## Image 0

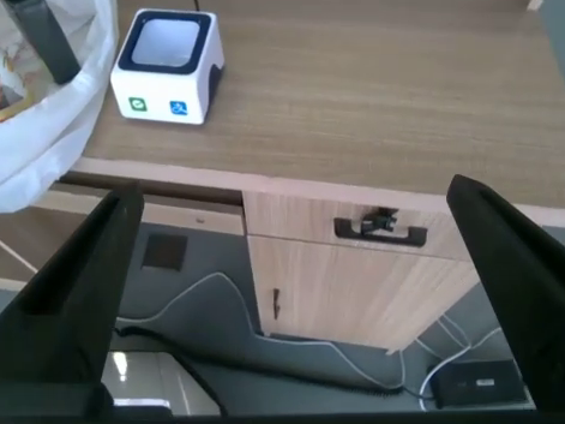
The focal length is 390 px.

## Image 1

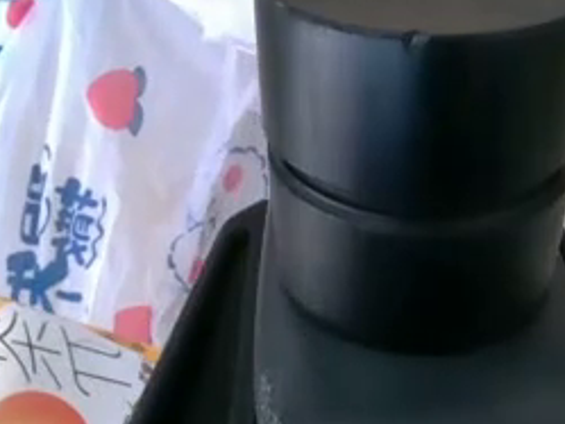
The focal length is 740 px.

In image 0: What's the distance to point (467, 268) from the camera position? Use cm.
49.1 cm.
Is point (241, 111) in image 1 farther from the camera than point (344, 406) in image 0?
No.
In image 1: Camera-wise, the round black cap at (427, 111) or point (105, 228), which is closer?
The round black cap at (427, 111).
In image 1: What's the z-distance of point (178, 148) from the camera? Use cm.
34.5 cm.
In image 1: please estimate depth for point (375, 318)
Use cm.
7.7 cm.
